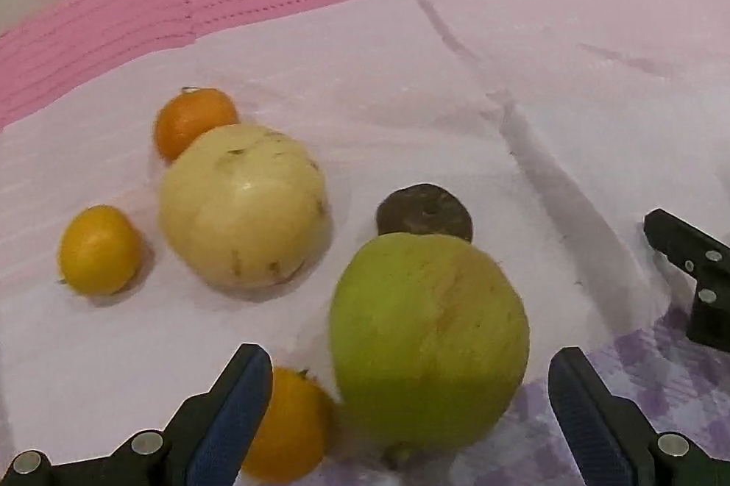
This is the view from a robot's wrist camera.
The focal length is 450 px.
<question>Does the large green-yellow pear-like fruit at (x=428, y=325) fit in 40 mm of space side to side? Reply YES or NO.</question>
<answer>NO</answer>
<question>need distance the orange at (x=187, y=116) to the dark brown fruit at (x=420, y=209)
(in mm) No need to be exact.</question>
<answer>~105 mm</answer>
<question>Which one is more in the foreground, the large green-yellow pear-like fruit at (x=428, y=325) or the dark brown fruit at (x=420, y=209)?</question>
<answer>the large green-yellow pear-like fruit</answer>
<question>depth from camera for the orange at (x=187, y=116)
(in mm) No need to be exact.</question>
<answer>~169 mm</answer>
